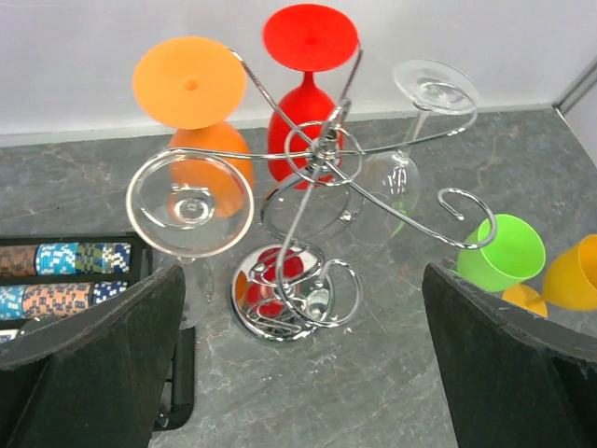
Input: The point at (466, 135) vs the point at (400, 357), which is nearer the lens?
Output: point at (400, 357)
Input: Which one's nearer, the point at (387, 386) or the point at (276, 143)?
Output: point at (276, 143)
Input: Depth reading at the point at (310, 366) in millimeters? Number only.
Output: 526
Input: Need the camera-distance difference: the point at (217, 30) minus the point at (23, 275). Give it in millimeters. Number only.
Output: 90
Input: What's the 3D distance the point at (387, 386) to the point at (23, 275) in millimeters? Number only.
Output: 467
